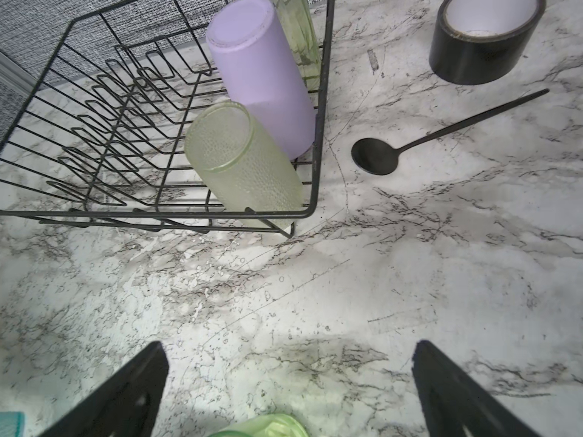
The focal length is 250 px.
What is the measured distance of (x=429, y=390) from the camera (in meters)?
0.088

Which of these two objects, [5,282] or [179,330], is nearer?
[179,330]

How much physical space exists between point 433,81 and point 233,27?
0.246 m

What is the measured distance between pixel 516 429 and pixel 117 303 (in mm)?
393

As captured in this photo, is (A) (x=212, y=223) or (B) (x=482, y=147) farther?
(A) (x=212, y=223)

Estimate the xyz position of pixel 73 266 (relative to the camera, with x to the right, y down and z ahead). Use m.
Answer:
(-0.329, 0.067, 0.379)

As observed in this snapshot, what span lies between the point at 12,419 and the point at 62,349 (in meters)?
0.082

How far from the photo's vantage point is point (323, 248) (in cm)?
27.5

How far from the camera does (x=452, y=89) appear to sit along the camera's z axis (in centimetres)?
29.6

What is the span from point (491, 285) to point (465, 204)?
73 millimetres

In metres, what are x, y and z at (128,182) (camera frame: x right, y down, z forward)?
(-0.265, -0.054, 0.407)

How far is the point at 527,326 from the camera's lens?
0.665 feet

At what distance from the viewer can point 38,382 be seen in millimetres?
321

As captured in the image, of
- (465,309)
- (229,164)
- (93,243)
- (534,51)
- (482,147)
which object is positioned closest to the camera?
(229,164)

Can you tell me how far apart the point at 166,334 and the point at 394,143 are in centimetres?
33.5

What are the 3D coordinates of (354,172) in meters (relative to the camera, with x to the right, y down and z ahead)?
(0.073, -0.051, 0.296)

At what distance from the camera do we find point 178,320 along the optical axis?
295 millimetres

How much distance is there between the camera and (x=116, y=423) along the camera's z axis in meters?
0.071

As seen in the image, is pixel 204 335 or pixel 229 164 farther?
pixel 204 335

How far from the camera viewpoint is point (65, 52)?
594mm

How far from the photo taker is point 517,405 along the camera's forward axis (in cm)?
18.9

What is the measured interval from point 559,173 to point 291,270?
26.6cm

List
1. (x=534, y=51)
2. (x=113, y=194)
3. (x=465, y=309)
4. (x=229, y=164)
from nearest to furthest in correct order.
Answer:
(x=229, y=164), (x=465, y=309), (x=534, y=51), (x=113, y=194)
